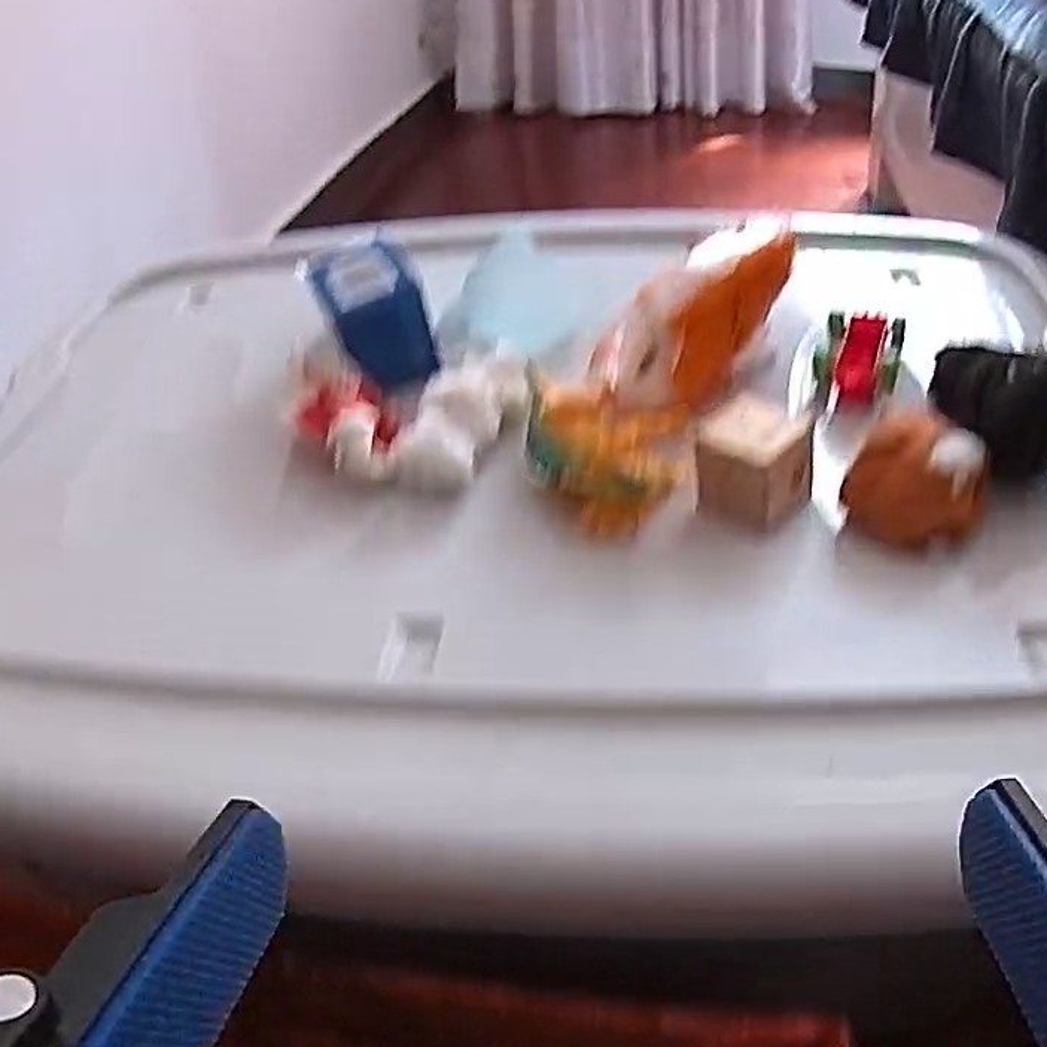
Input: In the camera image, which way does the gripper travel when it goes straight from the orange plush at (915, 459) over to the wooden cube at (754, 459): right or left?
Output: Left
Input: If someone looks at this photo as it is, which side, left or right, should they search for the wooden cube at (754, 459)?
Output: Right
